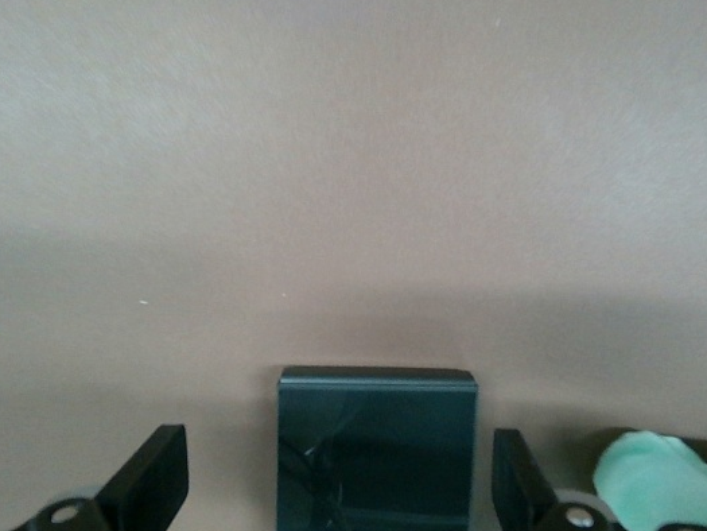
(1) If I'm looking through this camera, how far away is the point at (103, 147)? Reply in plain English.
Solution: Depth: 7.5in.
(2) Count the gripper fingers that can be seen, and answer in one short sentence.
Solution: There are two gripper fingers in view.
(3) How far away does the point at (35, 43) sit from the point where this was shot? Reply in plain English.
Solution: The depth is 7.3in.
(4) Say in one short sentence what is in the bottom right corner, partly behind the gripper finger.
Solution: It is a rounded, pale mint-green object that is partly cut off by the edge of the picture.
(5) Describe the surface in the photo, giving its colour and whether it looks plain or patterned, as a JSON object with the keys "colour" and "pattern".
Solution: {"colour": "greyish beige", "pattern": "plain"}
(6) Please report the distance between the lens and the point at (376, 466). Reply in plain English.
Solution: 7.5in, roughly.
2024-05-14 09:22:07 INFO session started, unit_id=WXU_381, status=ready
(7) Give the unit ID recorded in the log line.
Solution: WXU_381
